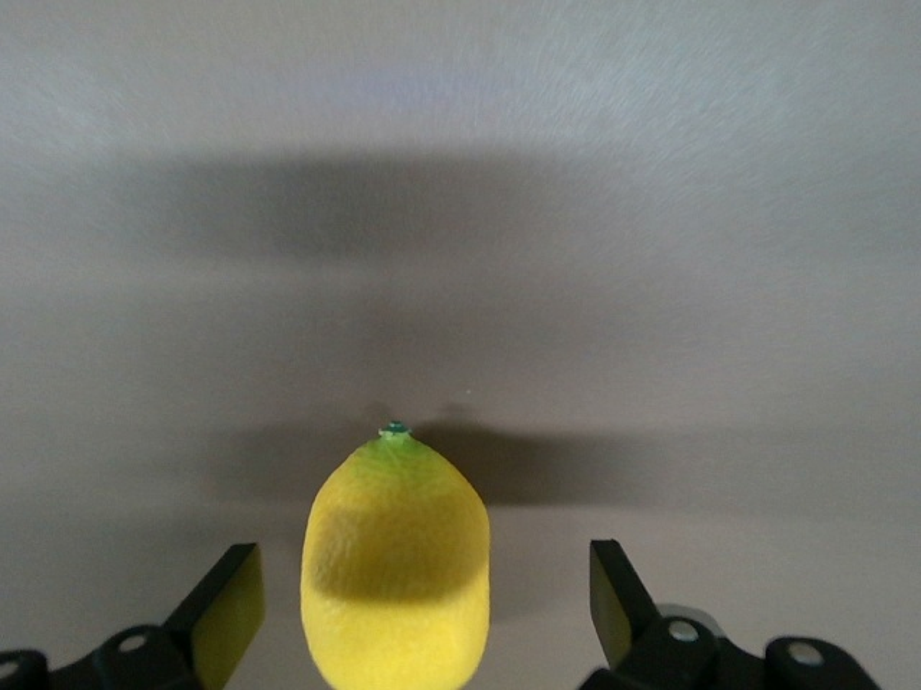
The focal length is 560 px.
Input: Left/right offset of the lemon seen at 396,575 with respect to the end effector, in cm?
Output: 0.7 centimetres left.
